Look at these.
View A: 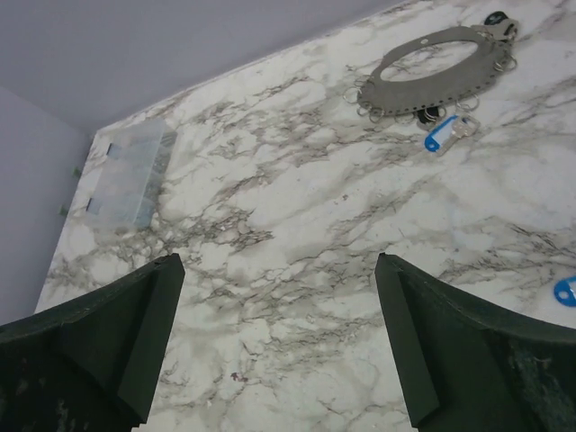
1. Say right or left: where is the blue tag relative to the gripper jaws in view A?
right
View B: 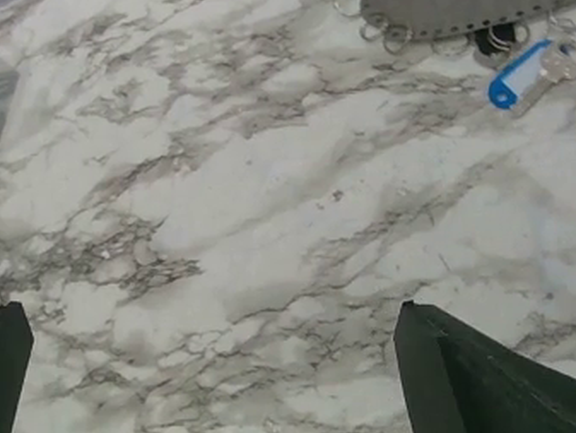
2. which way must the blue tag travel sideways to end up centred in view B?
left
